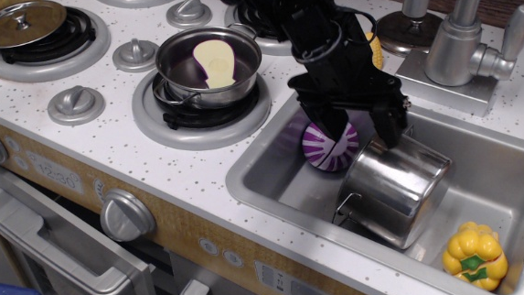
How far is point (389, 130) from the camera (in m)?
0.43
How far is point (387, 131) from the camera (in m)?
0.43
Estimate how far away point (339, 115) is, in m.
0.48
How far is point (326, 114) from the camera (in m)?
0.47
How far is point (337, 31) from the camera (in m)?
0.40
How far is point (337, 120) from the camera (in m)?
0.48
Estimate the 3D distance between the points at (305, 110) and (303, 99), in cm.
0.9
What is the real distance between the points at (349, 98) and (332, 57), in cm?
5.7
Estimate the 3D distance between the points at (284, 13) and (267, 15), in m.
0.01
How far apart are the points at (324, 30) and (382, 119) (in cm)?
8.4
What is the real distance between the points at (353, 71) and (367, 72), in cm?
1.3
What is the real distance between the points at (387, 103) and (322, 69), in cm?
5.5
